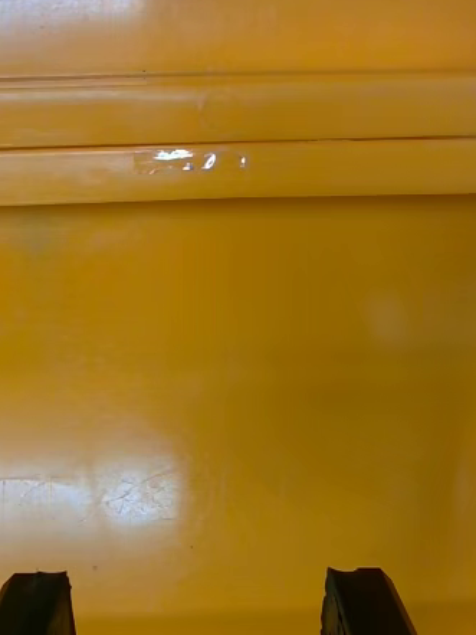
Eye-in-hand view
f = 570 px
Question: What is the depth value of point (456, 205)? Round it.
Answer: 0.23 meters

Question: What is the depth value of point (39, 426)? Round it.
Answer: 0.25 meters

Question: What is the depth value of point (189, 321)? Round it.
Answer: 0.24 meters

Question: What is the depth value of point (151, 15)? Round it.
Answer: 0.20 meters

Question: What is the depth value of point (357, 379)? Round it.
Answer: 0.26 meters

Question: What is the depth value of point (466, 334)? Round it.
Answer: 0.25 meters

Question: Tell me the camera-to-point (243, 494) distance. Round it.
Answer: 0.27 meters

